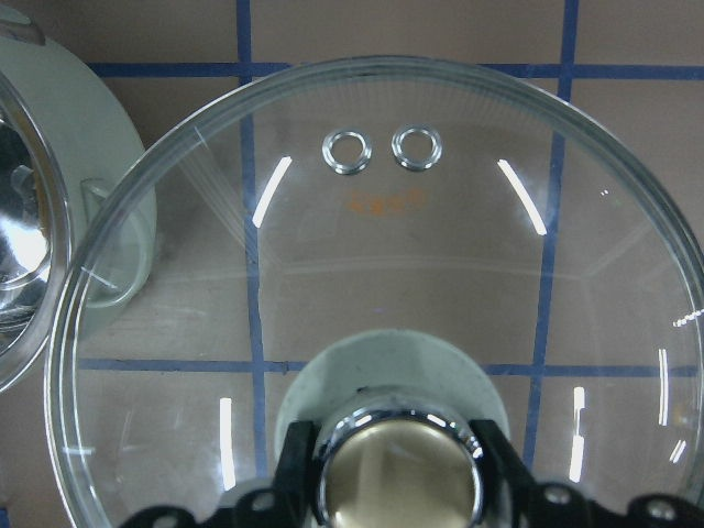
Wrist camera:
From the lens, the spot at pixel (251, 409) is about 17.8in away.
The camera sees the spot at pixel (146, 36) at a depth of 14.6in.
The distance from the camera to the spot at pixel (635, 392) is 14.8in.
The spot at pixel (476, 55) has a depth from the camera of 14.6in.
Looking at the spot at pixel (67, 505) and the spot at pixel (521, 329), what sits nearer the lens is the spot at pixel (67, 505).
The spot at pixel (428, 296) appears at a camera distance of 16.7in.
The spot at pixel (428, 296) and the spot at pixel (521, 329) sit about 3.2in from each other.
